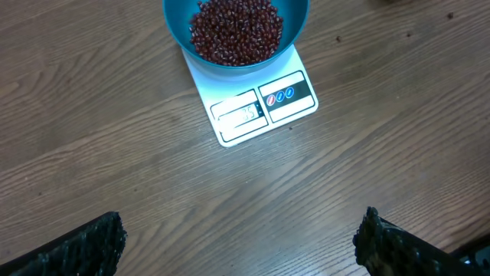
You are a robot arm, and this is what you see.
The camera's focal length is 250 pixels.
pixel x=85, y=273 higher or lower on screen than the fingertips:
lower
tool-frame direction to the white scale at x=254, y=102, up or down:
down
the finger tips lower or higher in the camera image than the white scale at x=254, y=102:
lower
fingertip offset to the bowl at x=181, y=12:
left: 8.2 centimetres, up: 7.8 centimetres, forward: 28.0 centimetres
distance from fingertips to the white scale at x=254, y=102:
27.1 centimetres
